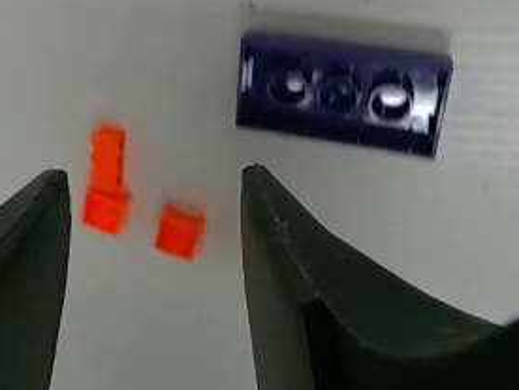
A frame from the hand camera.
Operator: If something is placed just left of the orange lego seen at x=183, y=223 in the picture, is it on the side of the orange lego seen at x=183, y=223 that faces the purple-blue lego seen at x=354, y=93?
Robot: no
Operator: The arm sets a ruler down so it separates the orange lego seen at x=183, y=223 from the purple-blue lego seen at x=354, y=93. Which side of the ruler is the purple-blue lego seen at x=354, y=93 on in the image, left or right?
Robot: right
